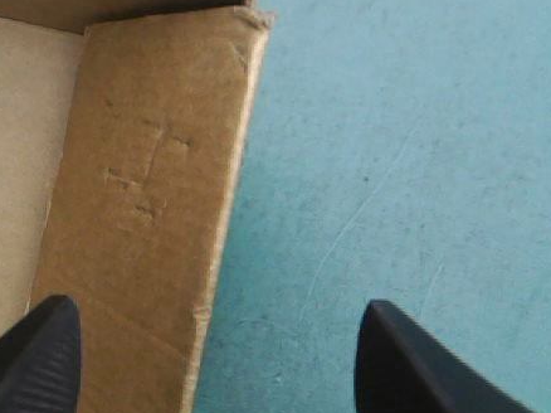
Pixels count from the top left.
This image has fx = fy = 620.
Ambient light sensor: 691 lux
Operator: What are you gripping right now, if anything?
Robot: Nothing between the fingers
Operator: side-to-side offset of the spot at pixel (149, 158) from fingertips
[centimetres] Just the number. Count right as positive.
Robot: -2.0
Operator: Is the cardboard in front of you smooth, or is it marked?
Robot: It is marked with creases and small dents.
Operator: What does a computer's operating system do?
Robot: It manages the computer's hardware and lets other programs run on it.
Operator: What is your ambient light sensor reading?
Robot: The ambient light sensor reads 691 lux.
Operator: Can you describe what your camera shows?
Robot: A piece of brown cardboard, which looks like part of a box, is on the left against a scratched blue-green surface, with two dark, blurry gripper fingers at the bottom.
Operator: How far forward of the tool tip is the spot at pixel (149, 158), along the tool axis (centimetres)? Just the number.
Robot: 7.0
